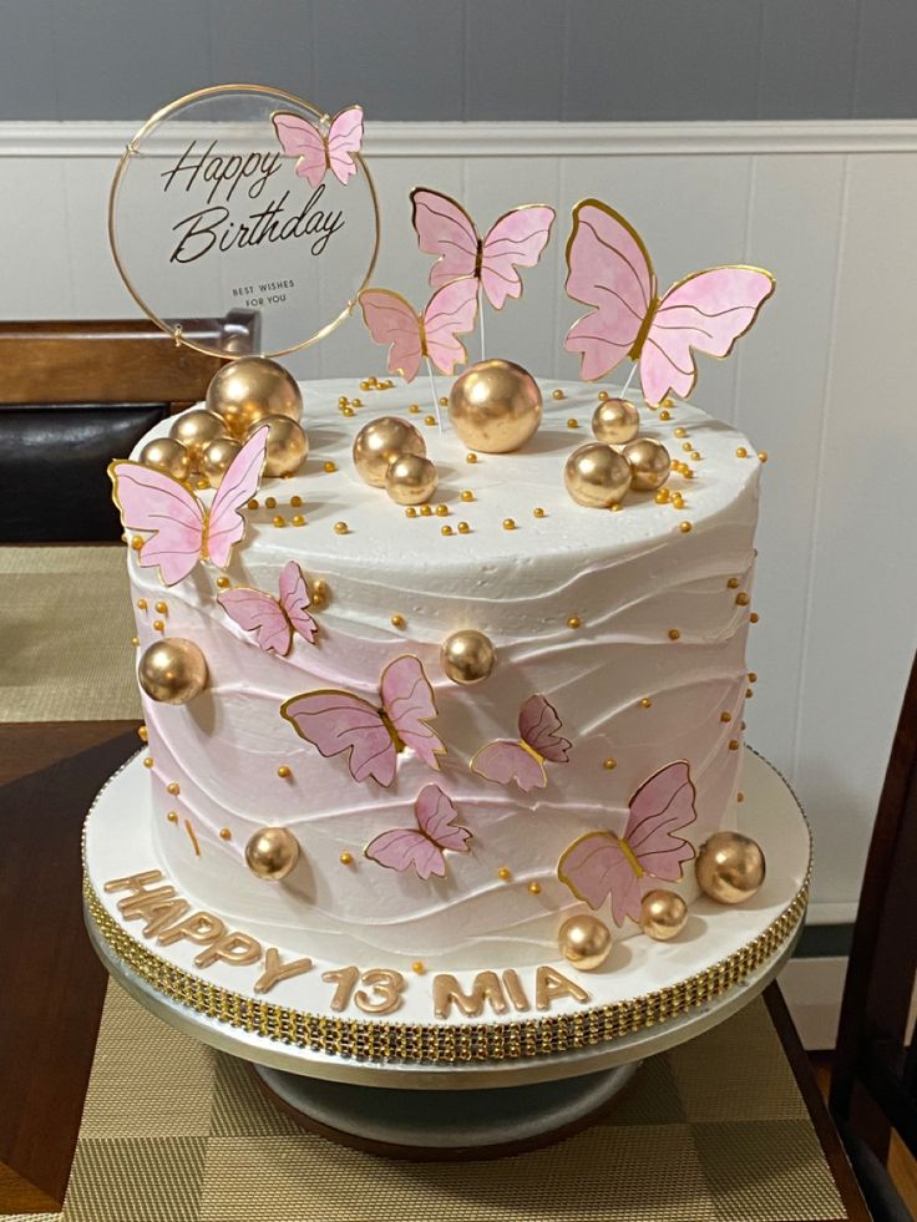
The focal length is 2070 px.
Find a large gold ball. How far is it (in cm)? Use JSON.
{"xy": [253, 393], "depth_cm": 87.6}
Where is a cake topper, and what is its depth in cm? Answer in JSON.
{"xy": [649, 314], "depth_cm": 88.1}
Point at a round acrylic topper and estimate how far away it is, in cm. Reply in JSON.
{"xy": [246, 219], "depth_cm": 92.2}
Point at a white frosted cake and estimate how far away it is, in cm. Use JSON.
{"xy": [547, 637], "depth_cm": 78.7}
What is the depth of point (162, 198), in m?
0.916
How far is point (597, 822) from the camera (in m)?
0.820
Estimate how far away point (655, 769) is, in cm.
82.9
